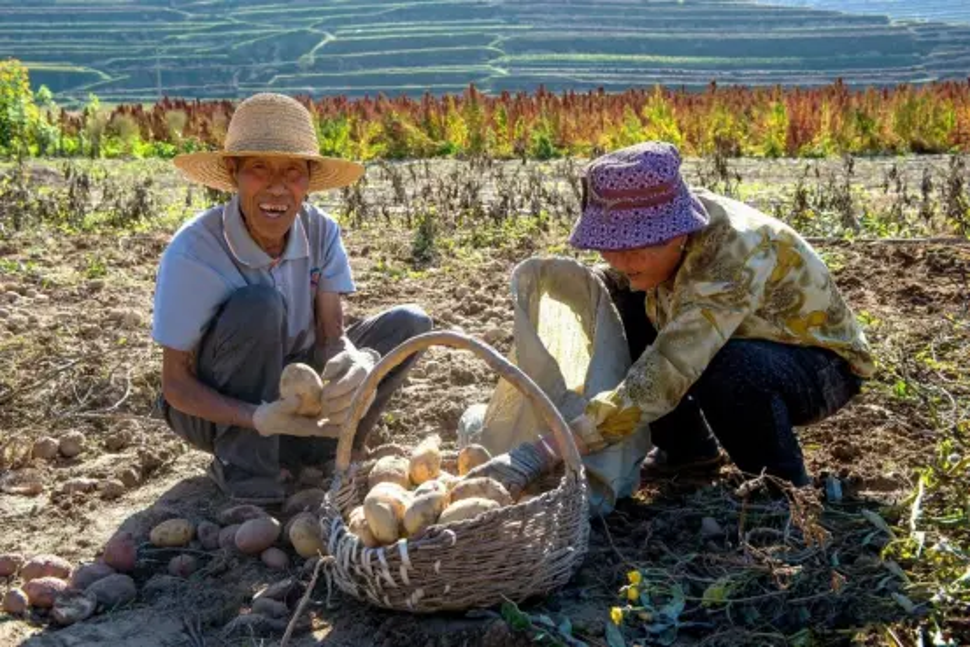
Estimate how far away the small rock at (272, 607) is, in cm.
278.7
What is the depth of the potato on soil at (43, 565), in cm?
299.4
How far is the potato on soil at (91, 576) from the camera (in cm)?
296.3
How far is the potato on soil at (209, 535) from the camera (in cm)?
318.8
